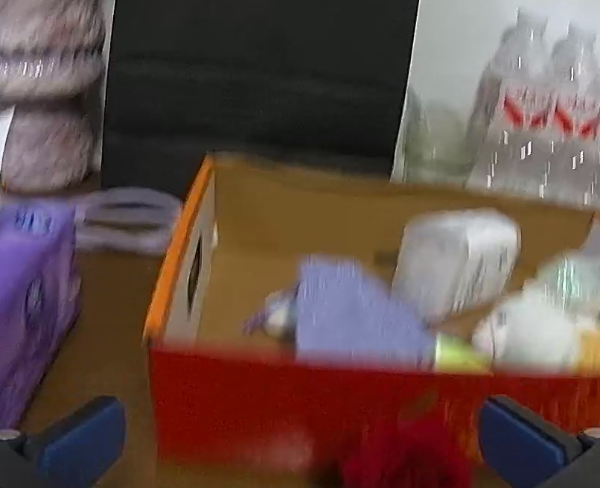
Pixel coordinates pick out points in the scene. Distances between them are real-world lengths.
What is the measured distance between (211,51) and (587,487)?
0.436 m

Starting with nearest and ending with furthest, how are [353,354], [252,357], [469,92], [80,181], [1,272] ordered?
[252,357], [1,272], [353,354], [80,181], [469,92]

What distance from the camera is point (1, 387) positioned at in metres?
0.215

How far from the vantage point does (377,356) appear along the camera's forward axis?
284 mm

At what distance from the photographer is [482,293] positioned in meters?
0.378

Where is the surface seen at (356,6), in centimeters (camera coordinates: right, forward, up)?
(4.7, 42.9, 19.6)

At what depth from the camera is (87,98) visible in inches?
19.71

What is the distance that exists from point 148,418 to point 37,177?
32.8 centimetres

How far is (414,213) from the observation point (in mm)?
424

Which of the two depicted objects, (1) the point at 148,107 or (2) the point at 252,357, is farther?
(1) the point at 148,107

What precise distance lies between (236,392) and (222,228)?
0.752ft

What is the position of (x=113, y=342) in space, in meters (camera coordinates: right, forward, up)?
(-0.109, 0.308, -0.057)

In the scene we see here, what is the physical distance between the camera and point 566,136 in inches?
20.98

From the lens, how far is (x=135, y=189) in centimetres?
47.0

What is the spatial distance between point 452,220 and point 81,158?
1.172 ft

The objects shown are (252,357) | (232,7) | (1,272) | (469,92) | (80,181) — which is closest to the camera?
(252,357)

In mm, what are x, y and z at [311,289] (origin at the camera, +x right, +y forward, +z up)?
(7, 335, -27)

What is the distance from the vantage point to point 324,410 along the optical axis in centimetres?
21.4

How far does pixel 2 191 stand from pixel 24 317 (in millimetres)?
307

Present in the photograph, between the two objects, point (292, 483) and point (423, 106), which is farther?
point (423, 106)

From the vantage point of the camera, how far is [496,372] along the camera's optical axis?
0.209 m

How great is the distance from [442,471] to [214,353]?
0.318ft

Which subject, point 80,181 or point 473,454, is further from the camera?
point 80,181
